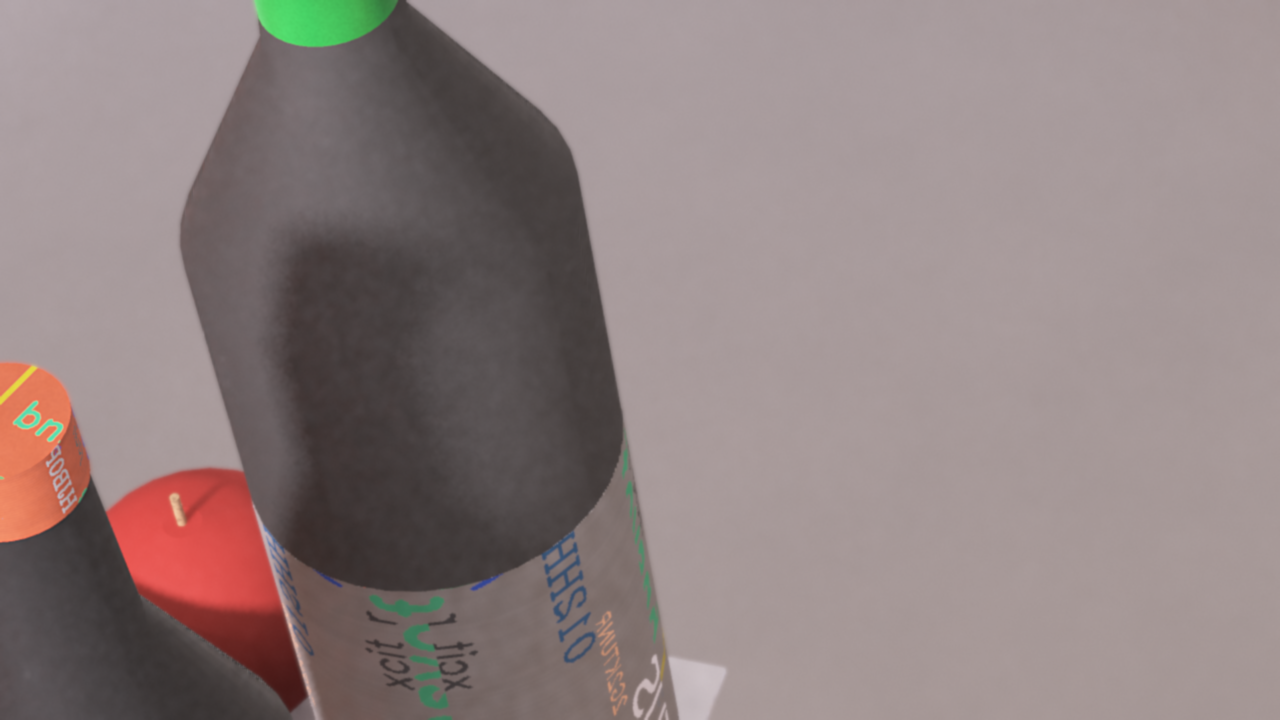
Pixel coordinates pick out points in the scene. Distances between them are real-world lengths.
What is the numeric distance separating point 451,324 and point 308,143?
0.161 ft

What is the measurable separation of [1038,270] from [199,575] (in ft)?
3.308

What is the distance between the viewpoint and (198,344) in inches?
79.75

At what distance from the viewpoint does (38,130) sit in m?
2.146

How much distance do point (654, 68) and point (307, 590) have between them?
1.219m

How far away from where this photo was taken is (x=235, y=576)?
103.7 centimetres

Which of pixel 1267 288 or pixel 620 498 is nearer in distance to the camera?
pixel 620 498

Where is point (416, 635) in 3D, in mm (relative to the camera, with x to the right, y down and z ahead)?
(-51, 62, 917)

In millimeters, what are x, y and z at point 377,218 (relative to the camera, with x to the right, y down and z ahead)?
(-54, -29, 838)

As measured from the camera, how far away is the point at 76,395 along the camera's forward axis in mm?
2012

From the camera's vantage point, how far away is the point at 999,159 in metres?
2.046

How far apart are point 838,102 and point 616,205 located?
131mm

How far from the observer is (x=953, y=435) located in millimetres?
1925

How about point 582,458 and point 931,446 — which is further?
point 931,446

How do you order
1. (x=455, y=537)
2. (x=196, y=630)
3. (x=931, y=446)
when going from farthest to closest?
(x=931, y=446)
(x=196, y=630)
(x=455, y=537)

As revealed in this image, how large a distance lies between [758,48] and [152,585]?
44.22 inches

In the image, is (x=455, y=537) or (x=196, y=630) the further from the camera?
(x=196, y=630)

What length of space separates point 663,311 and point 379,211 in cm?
116.7

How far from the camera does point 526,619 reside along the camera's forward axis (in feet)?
3.016

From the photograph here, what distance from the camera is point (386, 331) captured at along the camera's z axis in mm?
846

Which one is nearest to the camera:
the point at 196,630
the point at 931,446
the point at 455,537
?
the point at 455,537

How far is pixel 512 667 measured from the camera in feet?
3.047

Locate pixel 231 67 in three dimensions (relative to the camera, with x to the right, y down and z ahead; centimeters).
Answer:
(-21.8, -15.6, 216.2)
